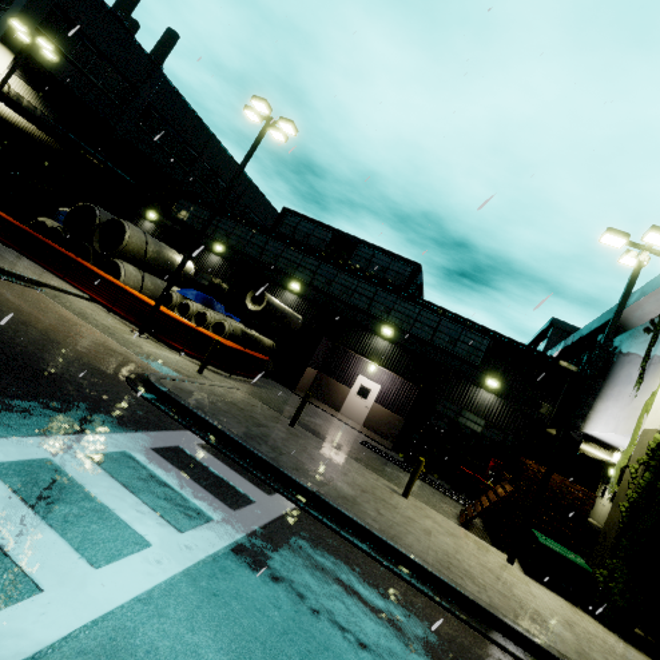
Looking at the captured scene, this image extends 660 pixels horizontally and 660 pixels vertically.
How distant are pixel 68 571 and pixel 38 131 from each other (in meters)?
30.3

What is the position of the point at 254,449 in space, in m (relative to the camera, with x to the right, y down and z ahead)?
(-1.62, 2.54, 9.58)

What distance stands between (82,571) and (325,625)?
112 inches

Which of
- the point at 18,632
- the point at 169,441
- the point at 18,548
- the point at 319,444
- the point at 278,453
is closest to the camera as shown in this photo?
the point at 18,632

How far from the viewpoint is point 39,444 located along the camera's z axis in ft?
19.5

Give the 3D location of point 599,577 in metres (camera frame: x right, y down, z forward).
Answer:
(6.70, 6.10, 10.97)

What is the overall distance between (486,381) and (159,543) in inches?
748

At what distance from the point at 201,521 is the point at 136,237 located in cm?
1783

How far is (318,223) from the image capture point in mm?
29115

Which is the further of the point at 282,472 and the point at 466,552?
the point at 466,552

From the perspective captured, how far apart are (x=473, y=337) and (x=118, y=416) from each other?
712 inches

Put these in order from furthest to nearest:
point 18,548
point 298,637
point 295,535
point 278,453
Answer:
point 278,453 → point 295,535 → point 298,637 → point 18,548

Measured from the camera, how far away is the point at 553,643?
7945 millimetres

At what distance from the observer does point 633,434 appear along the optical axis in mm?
13574

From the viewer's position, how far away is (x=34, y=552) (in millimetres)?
4189

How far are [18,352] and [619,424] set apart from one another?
713 inches

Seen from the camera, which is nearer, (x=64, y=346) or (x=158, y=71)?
(x=64, y=346)

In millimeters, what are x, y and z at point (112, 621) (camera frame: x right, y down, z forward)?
(-1835, 2451, 3923)

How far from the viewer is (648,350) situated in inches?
601

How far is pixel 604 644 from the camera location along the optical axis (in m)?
9.39

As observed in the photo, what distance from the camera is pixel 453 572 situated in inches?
345

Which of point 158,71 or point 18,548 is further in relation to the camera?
point 158,71

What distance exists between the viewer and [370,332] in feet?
77.3
